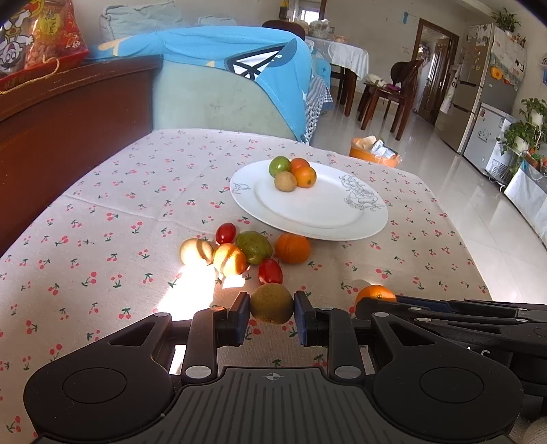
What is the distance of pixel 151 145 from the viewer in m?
0.412

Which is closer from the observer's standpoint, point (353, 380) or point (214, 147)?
point (353, 380)

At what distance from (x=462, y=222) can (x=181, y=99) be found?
60.57 inches

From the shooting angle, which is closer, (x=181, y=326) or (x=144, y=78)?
(x=181, y=326)

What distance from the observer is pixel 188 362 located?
6.5cm

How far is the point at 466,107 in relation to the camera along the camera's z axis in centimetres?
207.1

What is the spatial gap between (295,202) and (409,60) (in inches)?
192.64

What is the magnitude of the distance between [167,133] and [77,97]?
0.759 ft

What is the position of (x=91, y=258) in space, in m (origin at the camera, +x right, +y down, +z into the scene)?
(-0.181, 0.022, 0.206)

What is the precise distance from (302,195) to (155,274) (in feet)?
0.691

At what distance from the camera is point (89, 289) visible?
18.0cm

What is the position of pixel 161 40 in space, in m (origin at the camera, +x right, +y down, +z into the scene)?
(-0.234, -0.409, 0.374)

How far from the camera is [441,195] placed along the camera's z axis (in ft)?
4.689

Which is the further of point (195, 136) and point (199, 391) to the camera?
point (195, 136)

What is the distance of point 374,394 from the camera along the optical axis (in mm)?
50

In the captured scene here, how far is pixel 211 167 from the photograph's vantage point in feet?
1.212

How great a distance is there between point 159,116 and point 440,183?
186.2 centimetres

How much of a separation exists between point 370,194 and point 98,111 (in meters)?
0.447

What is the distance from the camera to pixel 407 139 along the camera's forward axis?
2.255 metres

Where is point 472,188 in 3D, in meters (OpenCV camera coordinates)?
(1.699, -0.413, 1.682)

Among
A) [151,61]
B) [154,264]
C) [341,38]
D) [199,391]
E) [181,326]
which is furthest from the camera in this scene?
[341,38]

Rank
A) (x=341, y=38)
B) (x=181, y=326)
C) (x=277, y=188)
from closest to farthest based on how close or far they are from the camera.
(x=181, y=326) → (x=277, y=188) → (x=341, y=38)

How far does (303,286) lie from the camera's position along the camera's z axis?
0.226 meters
